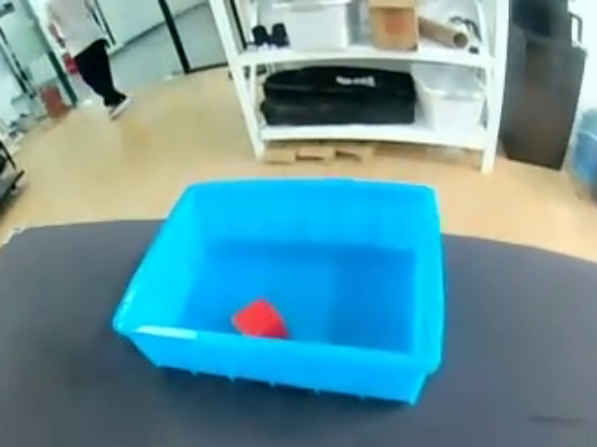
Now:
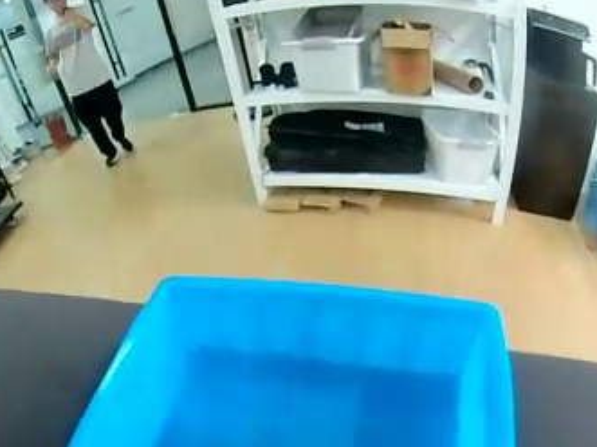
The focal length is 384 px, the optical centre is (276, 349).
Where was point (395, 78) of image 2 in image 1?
[383, 35]
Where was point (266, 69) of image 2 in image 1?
[258, 30]
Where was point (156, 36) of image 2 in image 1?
[146, 4]
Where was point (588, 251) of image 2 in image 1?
[577, 199]
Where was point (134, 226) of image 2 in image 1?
[137, 183]
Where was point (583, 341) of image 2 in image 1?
hidden
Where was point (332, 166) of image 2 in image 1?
[326, 119]
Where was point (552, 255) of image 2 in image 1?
[540, 200]
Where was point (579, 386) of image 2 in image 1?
[523, 264]
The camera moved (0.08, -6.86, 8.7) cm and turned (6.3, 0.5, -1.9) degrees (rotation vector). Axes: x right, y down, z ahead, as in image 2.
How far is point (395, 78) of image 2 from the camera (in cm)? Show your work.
In image 1: (383, 35)
Lens distortion: too large to triangulate
Depth ≈ 104.2 cm
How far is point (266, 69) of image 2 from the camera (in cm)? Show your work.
In image 1: (258, 30)
Lens distortion: too large to triangulate
Depth ≈ 129.0 cm
